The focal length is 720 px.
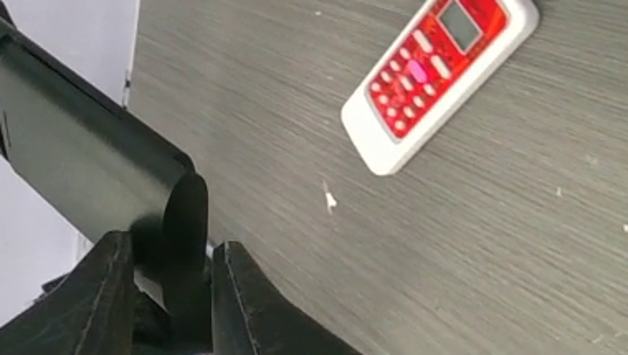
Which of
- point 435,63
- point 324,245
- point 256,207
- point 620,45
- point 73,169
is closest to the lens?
point 73,169

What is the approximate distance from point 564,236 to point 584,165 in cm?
3.6

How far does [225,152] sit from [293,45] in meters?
0.124

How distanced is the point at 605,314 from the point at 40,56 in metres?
0.294

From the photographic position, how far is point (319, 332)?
0.092m

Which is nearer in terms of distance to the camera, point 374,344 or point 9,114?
point 9,114

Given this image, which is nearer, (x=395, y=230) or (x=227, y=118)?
(x=395, y=230)

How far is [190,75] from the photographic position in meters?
0.627

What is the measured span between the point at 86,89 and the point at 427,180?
11.96 inches

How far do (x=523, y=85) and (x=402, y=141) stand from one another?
0.074 m

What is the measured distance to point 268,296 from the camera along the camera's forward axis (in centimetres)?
10.3

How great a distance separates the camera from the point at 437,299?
0.435 m

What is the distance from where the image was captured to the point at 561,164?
1.212 feet

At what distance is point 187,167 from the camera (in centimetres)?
13.7

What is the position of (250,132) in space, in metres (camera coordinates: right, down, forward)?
(-0.052, -0.035, 0.566)

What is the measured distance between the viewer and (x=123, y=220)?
0.146m

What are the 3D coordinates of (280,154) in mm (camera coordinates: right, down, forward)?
(-27, -17, 538)

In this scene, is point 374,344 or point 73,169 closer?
point 73,169

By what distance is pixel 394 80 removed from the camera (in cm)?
42.3

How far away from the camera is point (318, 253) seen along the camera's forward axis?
514 millimetres

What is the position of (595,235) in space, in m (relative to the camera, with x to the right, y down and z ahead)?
(0.128, 0.027, 0.360)

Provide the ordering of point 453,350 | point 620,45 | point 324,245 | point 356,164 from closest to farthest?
point 620,45
point 453,350
point 356,164
point 324,245

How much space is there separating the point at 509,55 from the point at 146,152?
279 millimetres
